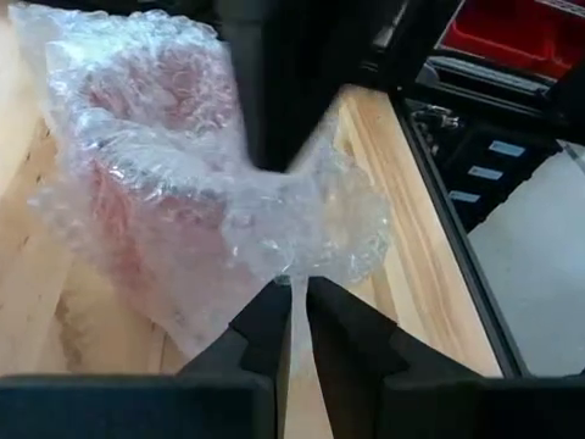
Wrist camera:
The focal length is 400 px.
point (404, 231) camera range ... 309 millimetres
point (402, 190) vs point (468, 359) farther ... point (402, 190)
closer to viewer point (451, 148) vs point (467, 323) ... point (467, 323)
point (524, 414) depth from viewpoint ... 37 millimetres
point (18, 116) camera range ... 257 millimetres
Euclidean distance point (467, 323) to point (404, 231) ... 79 millimetres
